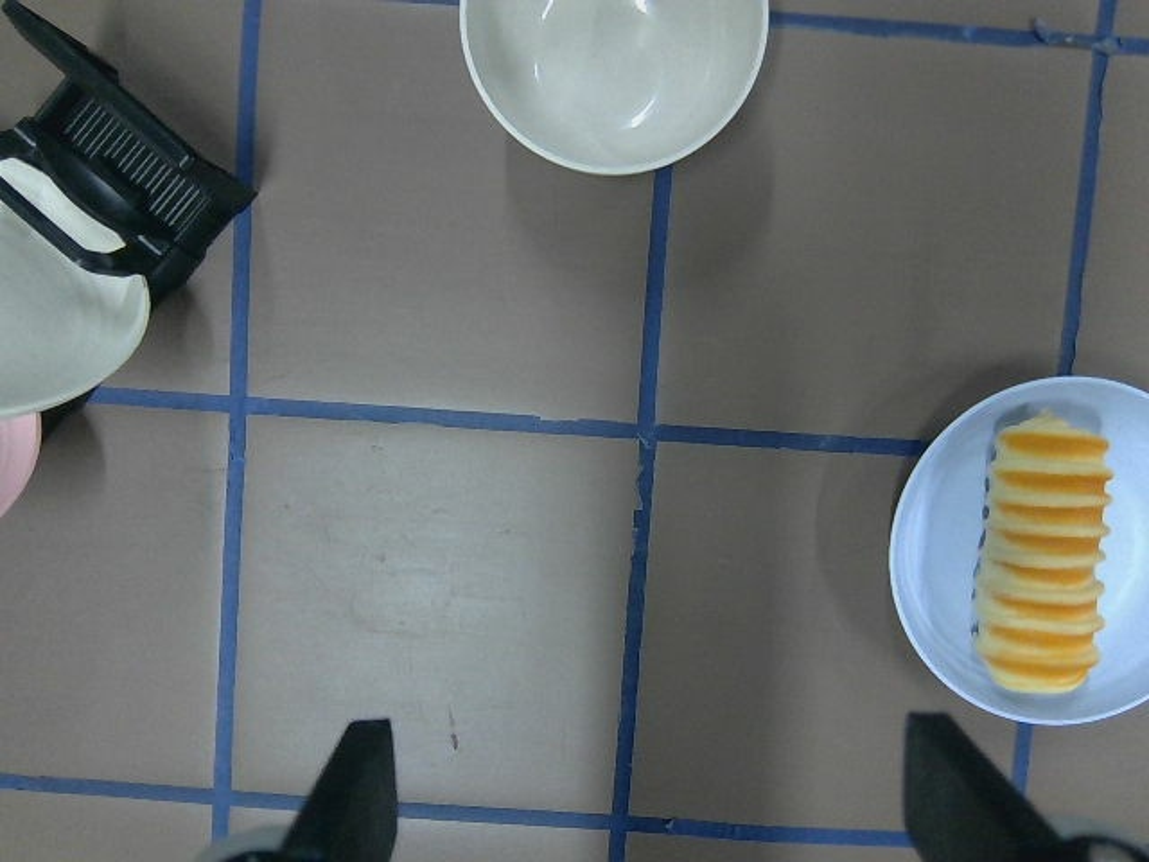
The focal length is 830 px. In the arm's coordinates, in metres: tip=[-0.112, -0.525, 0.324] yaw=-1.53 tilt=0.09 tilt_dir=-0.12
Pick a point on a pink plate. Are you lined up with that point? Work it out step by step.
Pink plate: pixel (13, 462)
Where the gripper would land: (598, 515)
Gap right in the image ≈ -0.323 m
Gap up in the image ≈ 0.040 m
Image right, in the arm's axes = (cos(yaw), sin(yaw)) = (cos(-1.53), sin(-1.53)) = (0.041, -0.999)
Image up, in the arm's axes = (-sin(yaw), cos(yaw)) = (0.999, 0.041)
Move = gap right × image right + gap up × image up = -0.323 × (0.041, -0.999) + 0.040 × (0.999, 0.041) = (0.027, 0.324) m
Goal = tip + move = (-0.112, -0.525) + (0.027, 0.324) = (-0.085, -0.201) m
Distance to move = √(0.027² + 0.324²) = 0.325 m
Lined up (within 0.02 m)? 0.325 ≥ 0.02, so no
